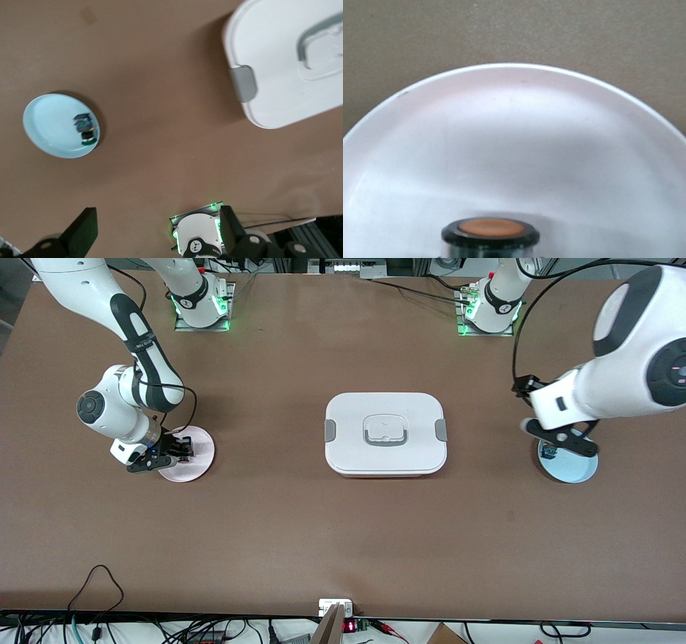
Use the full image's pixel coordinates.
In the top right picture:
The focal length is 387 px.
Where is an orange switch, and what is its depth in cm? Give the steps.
Position in the image: (490, 250)
Edge pixels: (441, 251), (536, 251)
Span in the image = 536 - 441 = 95 px
Actual span: about 3.4 cm
Depth = focal length * actual span / span in the image = 387 * 3.4 / 95 = 13.9 cm
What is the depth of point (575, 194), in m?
0.16
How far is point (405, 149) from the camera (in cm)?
16.6
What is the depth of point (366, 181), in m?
0.17
